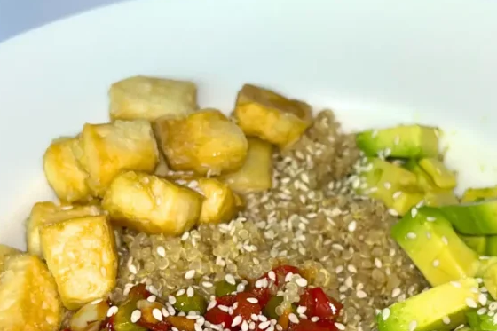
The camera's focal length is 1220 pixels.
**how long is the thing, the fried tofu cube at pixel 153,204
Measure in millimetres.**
27 millimeters

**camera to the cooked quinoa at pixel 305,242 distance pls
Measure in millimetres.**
352 millimeters

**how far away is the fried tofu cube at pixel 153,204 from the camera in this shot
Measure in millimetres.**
343 millimeters

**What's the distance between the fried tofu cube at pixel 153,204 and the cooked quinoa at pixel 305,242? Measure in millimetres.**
45 millimeters

